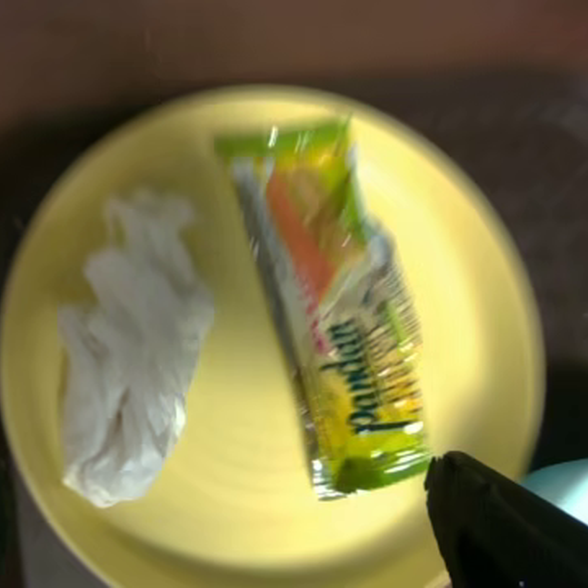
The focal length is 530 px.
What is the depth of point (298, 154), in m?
0.197
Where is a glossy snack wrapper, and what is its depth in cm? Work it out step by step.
Location: (338, 301)
Opposite edges: (285, 127), (388, 482)
Size in the image = √((388 - 285)² + (482 - 127)²) = 370 px
Actual size ≈ 13.2 cm
Depth = focal length · actual size / size in the image = 530 · 13.2 / 370 = 18.9 cm
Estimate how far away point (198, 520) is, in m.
0.183
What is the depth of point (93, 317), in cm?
17.7
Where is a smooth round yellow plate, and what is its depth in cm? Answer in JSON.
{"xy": [231, 525], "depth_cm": 18.4}
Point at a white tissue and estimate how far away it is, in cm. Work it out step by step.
Location: (133, 340)
Opposite edges: (85, 497), (167, 198)
Size in the image = √((167 - 85)² + (497 - 198)²) = 310 px
Actual size ≈ 10.7 cm
Depth = focal length · actual size / size in the image = 530 · 10.7 / 310 = 18.3 cm
